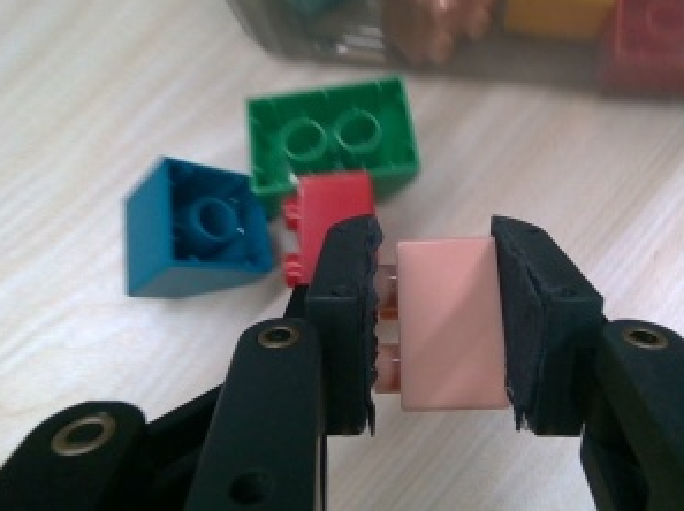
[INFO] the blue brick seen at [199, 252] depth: 14.2 cm.
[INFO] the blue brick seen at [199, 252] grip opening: 4.0 cm.
